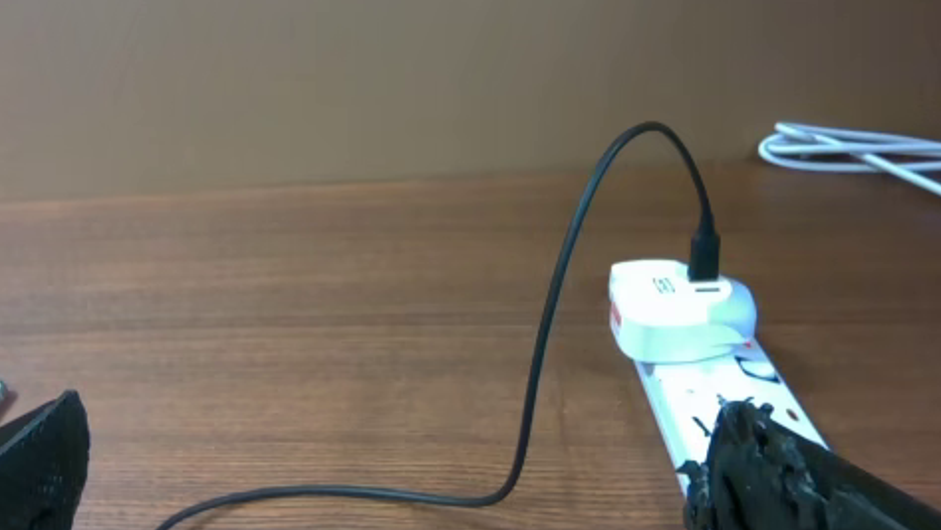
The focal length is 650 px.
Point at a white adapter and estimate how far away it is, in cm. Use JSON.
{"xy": [679, 320], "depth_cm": 32.1}
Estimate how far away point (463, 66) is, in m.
0.59
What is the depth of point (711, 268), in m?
0.33
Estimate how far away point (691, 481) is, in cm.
27.3
